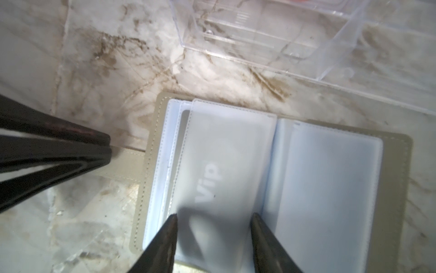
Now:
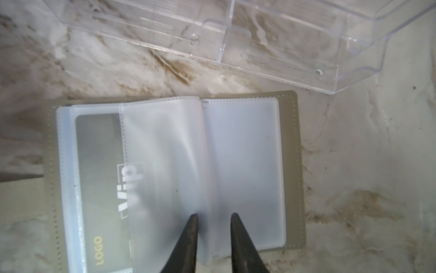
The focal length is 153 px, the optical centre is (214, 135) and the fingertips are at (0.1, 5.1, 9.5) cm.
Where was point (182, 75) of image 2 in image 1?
[278, 92]
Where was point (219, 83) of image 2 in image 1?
[315, 101]
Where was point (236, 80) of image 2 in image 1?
[334, 99]
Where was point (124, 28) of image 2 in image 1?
[229, 48]
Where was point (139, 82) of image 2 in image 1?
[237, 96]
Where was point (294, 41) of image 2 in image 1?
[411, 58]
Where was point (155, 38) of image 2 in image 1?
[256, 56]
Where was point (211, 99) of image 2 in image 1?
[303, 122]
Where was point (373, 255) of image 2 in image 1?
out of view
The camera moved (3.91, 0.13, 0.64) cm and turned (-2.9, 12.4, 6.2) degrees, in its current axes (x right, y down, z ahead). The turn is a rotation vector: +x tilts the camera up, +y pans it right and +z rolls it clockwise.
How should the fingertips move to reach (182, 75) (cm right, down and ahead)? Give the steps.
Same point in image 1: (278, 92)
Lens distortion: small
Without the rotation = (278, 92) rotated by (2.9, -12.4, -6.2) degrees = (237, 82)
Shift in x = 237 − 182 = 55 px
Pixels from centre = 237 − 214 = 23 px
Depth = (focal length × move right − pixels from centre × move ahead) / shift = (153 × 3.91 − 23 × 0.64) / 55 = (598.23 − 14.72) / 55 = 583.51 / 55 = 10.6 cm
Right of the camera ≈ -2.2 cm
Down from the camera ≈ -3.9 cm
Offset = (right, down, depth) − fingertips = (-2.2, -3.9, 10.6) − (0.1, 5.1, 9.5) = (-2.3, -9.0, 1.1) cm
Between the fingers? no
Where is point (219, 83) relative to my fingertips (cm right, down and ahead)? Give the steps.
Same point in image 1: (315, 101)
Lens distortion: small
Without the rotation = (315, 101) rotated by (2.9, -12.4, -6.2) degrees = (270, 89)
Shift in x = 270 − 219 = 51 px
Pixels from centre = 270 − 214 = 56 px
Depth = (focal length × move right − pixels from centre × move ahead) / shift = (153 × 3.91 − 56 × 0.64) / 51 = (598.23 − 35.84) / 51 = 562.39 / 51 = 11.0 cm
Right of the camera ≈ 0.3 cm
Down from the camera ≈ -3.5 cm
Offset = (right, down, depth) − fingertips = (0.3, -3.5, 11.0) − (0.1, 5.1, 9.5) = (0.2, -8.6, 1.5) cm
Between the fingers? no
